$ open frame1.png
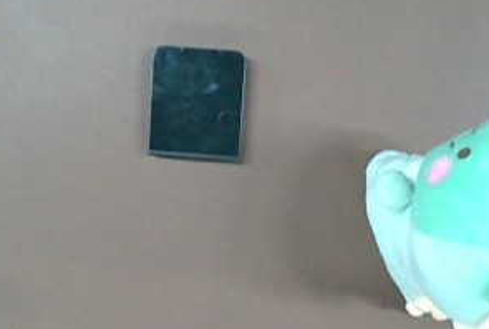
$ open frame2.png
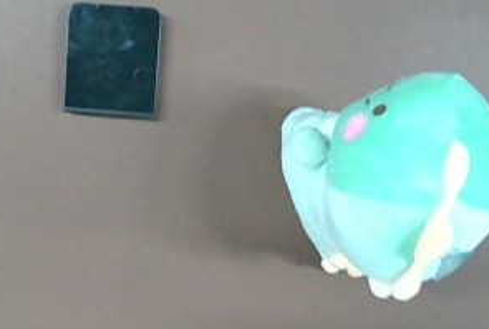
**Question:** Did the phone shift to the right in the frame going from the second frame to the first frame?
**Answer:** yes

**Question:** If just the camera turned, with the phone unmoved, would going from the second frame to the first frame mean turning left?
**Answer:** yes

